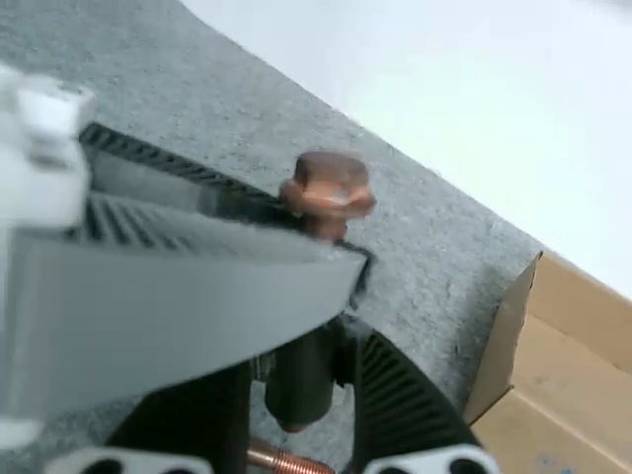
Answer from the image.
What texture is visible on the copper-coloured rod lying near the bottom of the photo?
The rod has fine ridges resembling a screw thread.

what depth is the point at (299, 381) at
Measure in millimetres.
115 mm.

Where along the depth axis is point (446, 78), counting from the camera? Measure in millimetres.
446 mm.

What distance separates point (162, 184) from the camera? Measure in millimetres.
88 mm.

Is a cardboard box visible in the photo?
Yes, it is.

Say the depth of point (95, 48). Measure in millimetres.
444 mm.

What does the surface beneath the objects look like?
It is a grey, speckled surface.

